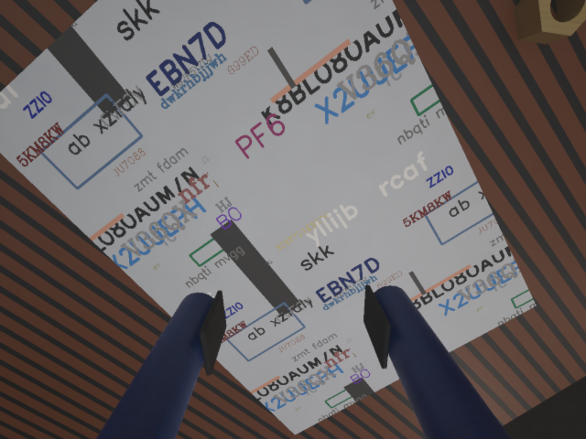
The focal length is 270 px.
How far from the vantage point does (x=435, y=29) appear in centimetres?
13.7

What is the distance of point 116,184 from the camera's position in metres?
0.154

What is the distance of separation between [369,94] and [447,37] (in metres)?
0.047

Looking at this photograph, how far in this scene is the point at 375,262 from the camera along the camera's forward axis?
0.177 metres

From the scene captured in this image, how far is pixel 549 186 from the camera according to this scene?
0.166 meters

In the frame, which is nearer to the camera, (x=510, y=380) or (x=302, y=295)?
(x=302, y=295)

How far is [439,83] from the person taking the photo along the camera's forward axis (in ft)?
0.476

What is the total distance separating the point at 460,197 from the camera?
0.166 metres

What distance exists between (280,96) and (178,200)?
8.3 centimetres

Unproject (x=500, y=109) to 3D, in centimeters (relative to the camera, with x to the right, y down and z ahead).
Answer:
(11.5, -6.1, 15.1)

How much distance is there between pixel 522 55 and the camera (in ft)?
0.468

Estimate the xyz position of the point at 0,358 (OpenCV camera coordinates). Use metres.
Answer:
(-0.203, 0.097, 0.188)

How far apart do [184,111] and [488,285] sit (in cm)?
22.2

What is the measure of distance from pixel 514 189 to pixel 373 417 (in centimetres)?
20.1

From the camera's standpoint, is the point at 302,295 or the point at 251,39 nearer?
the point at 251,39

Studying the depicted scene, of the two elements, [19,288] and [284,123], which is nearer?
[284,123]

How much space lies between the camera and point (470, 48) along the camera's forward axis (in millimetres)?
141

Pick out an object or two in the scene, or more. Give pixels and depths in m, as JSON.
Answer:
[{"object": "nut", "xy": [542, 23], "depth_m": 0.126}]
